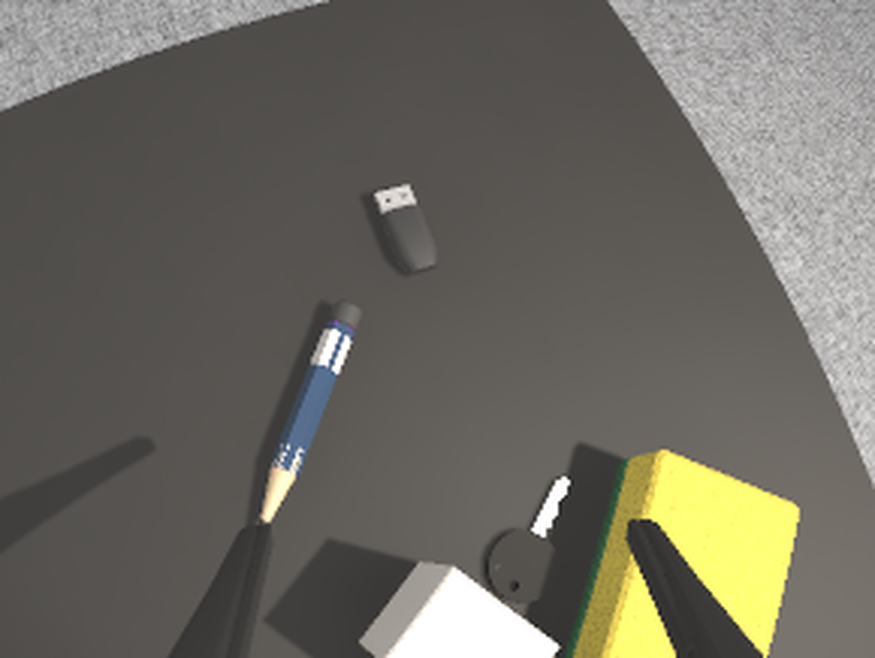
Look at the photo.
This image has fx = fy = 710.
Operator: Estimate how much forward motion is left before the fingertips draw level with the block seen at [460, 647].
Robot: 4.5 centimeters in the pointing direction.
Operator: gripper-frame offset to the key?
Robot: 3.6 centimeters right, 8.6 centimeters down and 9.8 centimeters forward in the hand's frame.
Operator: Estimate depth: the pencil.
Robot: I'd estimate 23.8 centimeters.
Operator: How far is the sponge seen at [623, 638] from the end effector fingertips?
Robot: It's 13.3 centimeters.
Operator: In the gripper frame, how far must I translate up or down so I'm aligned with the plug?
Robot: Nudge it 2.0 centimeters up.
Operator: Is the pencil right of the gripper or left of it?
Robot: Left!
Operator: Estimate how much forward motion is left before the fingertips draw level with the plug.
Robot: The plug is 15.8 centimeters ahead.
